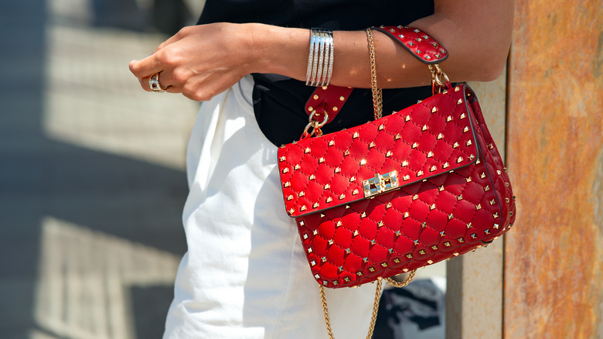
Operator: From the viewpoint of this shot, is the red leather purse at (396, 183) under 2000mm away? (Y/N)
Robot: Y
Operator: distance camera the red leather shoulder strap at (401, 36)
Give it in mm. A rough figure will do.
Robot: It's 981mm away.
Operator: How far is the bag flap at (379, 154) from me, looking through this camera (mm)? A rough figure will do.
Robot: I'd say 1006mm.
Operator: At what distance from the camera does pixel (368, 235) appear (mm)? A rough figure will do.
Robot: Approximately 1013mm.
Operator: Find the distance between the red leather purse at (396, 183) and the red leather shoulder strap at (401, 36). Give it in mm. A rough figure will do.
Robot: Approximately 162mm.
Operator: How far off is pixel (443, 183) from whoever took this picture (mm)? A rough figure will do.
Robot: It's roughly 990mm from the lens.
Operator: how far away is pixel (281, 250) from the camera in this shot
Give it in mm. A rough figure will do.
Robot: 1070mm, roughly.
